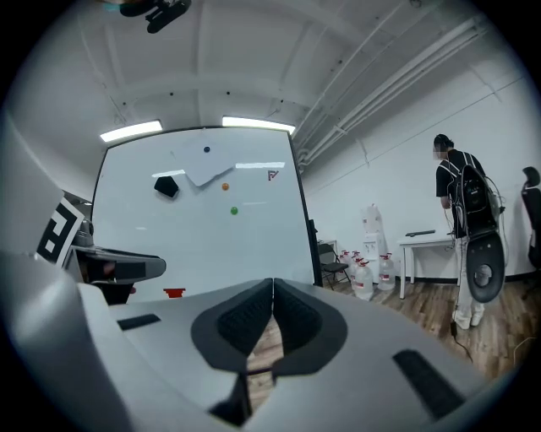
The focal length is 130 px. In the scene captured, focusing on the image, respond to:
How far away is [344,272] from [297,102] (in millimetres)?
3623

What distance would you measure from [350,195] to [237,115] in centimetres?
302.9

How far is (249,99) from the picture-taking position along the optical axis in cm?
205.6

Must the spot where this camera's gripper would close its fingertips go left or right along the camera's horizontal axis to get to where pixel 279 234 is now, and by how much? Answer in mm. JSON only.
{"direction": "right", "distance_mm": 38}

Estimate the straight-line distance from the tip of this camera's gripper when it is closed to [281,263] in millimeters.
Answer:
481

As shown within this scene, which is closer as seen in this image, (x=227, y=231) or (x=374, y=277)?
(x=227, y=231)

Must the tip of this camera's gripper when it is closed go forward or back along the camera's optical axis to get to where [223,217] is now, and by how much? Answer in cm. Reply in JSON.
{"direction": "forward", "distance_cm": 42.2}

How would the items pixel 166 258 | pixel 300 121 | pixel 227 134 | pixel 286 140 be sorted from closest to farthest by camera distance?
pixel 166 258 < pixel 227 134 < pixel 286 140 < pixel 300 121

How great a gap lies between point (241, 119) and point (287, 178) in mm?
1760

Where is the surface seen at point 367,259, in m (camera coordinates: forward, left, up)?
(1.908, -1.684, -0.787)

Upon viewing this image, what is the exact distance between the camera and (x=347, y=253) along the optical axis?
2.330 m

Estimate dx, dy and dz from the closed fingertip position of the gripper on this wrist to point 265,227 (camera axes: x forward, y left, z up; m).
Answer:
(0.463, 0.024, -0.001)

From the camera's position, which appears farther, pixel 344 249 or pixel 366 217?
pixel 344 249

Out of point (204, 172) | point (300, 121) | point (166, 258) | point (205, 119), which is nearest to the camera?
point (166, 258)

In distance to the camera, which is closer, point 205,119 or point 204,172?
point 204,172

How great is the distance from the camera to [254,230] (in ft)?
1.814

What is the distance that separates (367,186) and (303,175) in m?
2.172

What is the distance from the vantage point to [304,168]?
3.692m

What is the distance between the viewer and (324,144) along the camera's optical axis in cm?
246.9

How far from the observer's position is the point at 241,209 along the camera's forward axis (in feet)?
1.822

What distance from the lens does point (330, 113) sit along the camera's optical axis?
2.218 metres

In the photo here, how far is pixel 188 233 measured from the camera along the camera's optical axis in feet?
1.566

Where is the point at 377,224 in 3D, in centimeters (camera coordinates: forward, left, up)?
(184.3, -180.6, -14.9)

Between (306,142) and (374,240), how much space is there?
262.6 centimetres

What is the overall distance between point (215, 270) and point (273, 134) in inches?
30.64

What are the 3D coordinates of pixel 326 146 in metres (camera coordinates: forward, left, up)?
(2.459, -1.172, 1.502)

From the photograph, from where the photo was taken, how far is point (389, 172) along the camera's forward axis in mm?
1657
